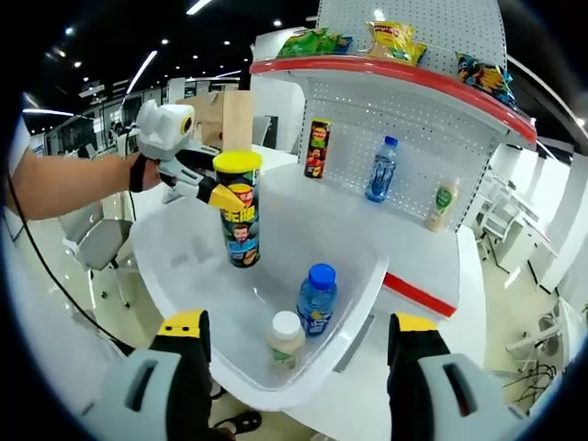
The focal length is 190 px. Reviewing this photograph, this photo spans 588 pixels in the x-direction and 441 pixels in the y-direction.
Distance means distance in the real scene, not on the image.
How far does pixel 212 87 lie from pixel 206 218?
654.4 centimetres

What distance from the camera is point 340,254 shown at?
35.3cm

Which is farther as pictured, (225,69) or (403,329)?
(225,69)

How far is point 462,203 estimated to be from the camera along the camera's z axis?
473mm

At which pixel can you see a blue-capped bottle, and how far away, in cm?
(317,299), 27.8 cm

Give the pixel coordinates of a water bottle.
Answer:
[381,170]

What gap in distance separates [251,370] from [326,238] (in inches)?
12.45

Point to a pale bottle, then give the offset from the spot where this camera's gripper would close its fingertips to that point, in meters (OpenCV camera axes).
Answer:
[442, 204], offset (0.379, -0.102, 0.314)

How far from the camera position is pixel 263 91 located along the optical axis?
9.209 feet

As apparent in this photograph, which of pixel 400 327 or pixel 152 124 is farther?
pixel 152 124

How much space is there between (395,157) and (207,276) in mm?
632

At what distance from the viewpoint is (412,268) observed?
363 millimetres

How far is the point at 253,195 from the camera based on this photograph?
267 millimetres

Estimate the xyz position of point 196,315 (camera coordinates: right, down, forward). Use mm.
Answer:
(-58, 51, 84)

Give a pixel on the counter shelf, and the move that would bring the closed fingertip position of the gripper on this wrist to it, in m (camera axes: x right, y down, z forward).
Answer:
(340, 207), offset (0.092, -0.094, 0.407)

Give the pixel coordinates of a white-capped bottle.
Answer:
(285, 340)

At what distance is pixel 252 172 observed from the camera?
0.815 ft

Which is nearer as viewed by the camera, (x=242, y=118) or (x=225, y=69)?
(x=242, y=118)

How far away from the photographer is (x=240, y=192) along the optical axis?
0.250 metres

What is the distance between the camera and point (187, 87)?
186.53 inches

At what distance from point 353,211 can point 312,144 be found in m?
0.261

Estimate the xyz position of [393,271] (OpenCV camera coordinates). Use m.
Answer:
(0.182, 0.102, 0.352)

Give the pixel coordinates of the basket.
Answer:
(367, 276)
